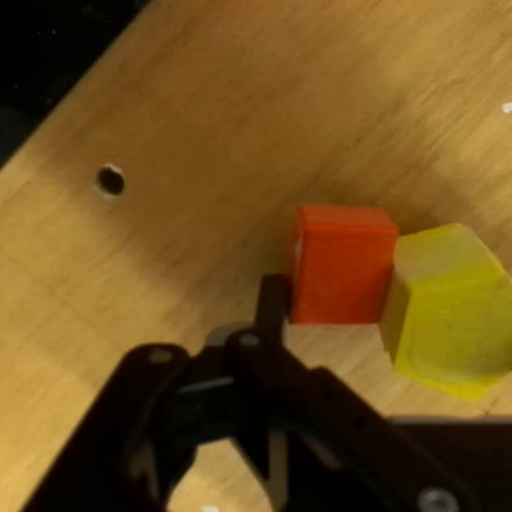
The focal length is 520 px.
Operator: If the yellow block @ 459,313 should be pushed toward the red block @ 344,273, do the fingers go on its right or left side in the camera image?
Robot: right
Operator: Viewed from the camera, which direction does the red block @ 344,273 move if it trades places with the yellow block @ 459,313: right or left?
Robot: right
